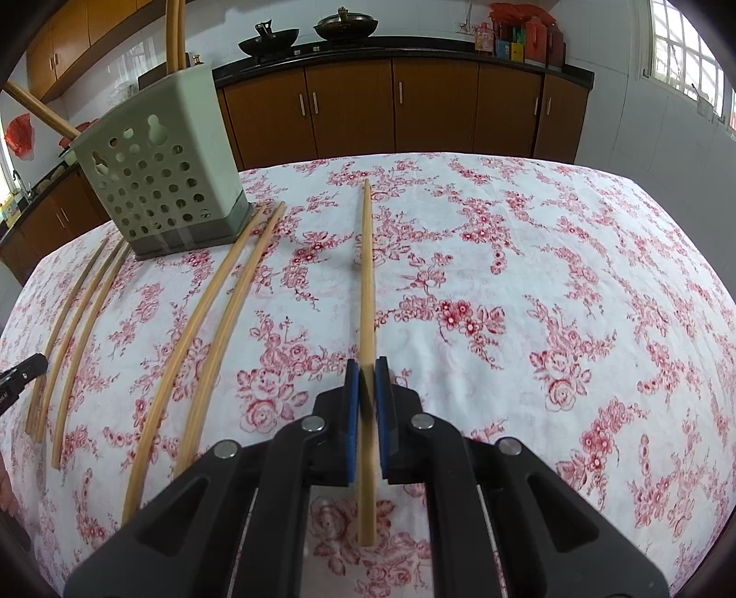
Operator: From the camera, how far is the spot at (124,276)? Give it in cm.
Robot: 19.6 centimeters
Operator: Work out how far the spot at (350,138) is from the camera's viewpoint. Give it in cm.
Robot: 117.1 centimeters
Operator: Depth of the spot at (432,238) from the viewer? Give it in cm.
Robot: 19.3 centimeters
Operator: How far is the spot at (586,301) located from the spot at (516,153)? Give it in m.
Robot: 1.538 meters
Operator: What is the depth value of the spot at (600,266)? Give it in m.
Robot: 0.168 meters
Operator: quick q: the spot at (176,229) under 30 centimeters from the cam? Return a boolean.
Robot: true
